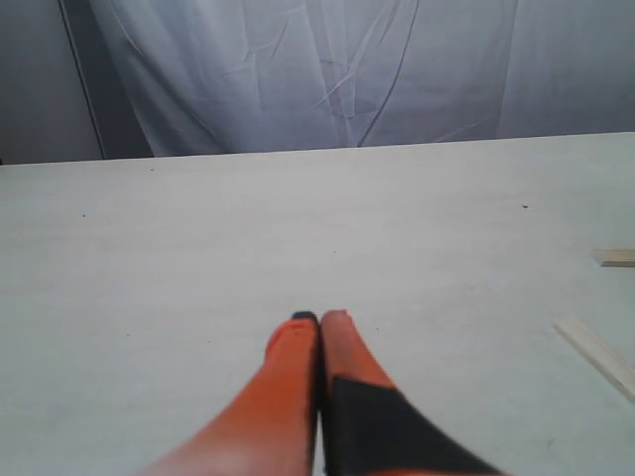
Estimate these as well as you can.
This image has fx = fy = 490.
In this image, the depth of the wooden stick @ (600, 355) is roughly 13.8 inches.
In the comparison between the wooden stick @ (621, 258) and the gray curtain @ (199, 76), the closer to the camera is the wooden stick.
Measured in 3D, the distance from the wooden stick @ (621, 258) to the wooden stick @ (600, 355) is 5.4 inches.
